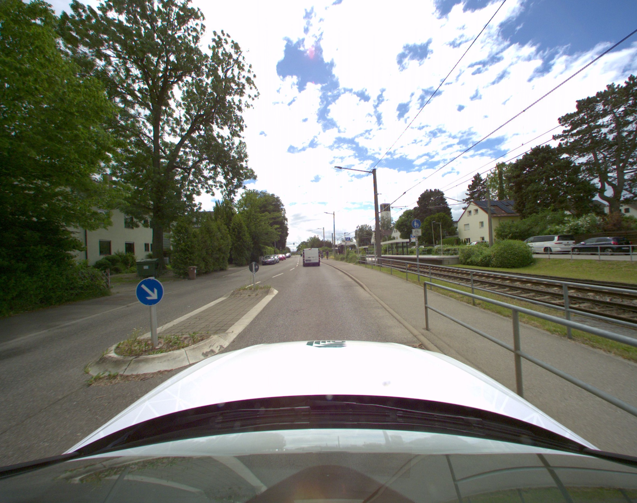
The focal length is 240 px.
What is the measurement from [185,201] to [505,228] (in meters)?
39.1

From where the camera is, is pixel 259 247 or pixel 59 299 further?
pixel 259 247

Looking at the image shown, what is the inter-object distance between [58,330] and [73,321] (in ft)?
3.16

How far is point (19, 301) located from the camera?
740 cm

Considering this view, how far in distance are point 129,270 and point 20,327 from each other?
65.0 feet

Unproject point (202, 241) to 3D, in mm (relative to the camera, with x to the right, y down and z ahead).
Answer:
(-10067, -704, 19917)

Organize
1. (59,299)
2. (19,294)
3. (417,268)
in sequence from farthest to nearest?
(417,268), (59,299), (19,294)

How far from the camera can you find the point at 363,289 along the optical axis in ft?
30.8

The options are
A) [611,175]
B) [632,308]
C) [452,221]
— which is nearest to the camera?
[632,308]

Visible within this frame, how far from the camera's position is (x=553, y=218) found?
28002mm

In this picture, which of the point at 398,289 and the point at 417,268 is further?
the point at 417,268

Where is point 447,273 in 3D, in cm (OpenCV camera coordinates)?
(929, 174, 1777)

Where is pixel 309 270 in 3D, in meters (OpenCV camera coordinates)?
(-1.11, 1.65, 19.51)

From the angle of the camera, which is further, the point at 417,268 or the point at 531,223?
the point at 531,223

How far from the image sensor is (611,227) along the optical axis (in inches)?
837

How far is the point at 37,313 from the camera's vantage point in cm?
733

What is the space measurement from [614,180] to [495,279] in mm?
43327

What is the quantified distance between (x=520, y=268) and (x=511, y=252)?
176 centimetres

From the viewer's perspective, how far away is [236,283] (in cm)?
1290

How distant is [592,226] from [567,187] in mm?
13756

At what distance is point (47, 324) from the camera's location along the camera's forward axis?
6.45m

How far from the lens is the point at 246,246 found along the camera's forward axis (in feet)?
111

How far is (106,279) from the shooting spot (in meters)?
10.6
